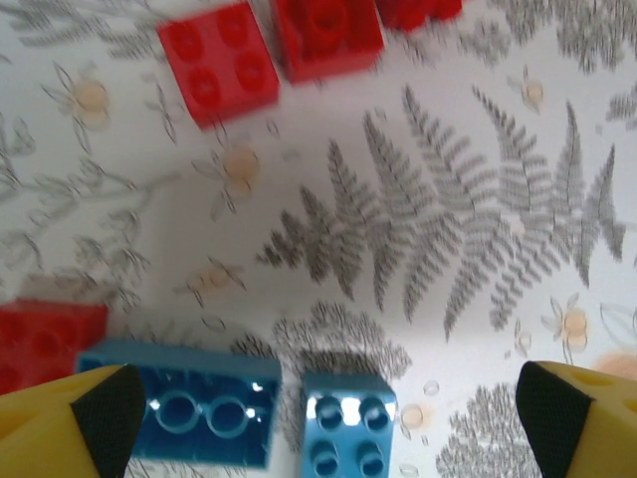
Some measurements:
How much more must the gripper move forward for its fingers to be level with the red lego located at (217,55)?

Approximately 7.0 cm.

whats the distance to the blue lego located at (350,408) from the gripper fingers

Approximately 4.9 cm.

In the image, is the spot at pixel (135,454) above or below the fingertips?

Below.

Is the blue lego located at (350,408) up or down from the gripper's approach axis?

Down.

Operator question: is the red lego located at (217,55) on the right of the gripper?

No.

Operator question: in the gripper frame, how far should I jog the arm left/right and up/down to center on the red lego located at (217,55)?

Left by 3.6 cm, then up by 7.1 cm.

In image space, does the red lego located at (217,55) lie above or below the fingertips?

Above.

